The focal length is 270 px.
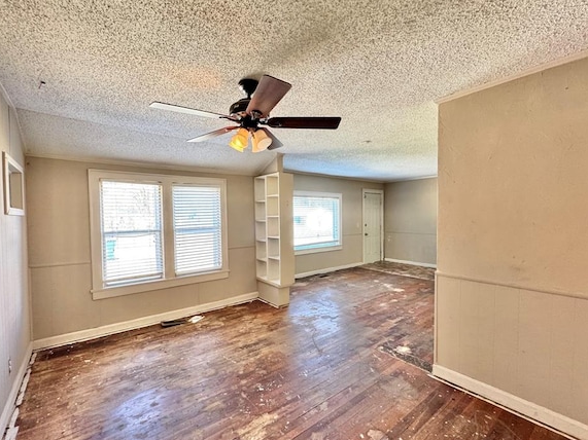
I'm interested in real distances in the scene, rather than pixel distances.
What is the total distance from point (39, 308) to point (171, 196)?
74.8 inches

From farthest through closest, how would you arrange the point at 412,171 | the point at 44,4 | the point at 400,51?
the point at 412,171 > the point at 400,51 > the point at 44,4

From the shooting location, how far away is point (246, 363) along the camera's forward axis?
2.55m

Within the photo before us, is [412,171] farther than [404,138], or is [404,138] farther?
[412,171]

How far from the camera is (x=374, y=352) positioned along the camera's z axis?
2.79 m

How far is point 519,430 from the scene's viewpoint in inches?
70.8

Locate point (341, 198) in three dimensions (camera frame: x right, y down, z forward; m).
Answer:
(1.16, -0.52, 6.84)

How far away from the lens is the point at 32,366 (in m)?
2.42

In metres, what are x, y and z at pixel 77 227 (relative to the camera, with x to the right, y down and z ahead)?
(-2.53, 0.09, 3.05)

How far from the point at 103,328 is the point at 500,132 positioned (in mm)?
4415

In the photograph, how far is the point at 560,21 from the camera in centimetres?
141

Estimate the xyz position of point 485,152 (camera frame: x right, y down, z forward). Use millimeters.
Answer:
(1420, -499, 2104)

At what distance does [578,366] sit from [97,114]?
160 inches

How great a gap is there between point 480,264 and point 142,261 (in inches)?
146

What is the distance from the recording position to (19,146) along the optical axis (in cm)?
245

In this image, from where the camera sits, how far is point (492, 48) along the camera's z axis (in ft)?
5.38

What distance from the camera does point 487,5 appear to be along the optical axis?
4.24 ft

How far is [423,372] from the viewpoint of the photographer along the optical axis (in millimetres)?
2430

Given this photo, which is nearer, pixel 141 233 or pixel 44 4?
pixel 44 4

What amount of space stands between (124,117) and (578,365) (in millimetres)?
3913

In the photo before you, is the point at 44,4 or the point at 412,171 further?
the point at 412,171

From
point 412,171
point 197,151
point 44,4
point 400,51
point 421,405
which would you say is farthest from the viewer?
point 412,171

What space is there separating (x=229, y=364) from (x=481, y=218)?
250 centimetres
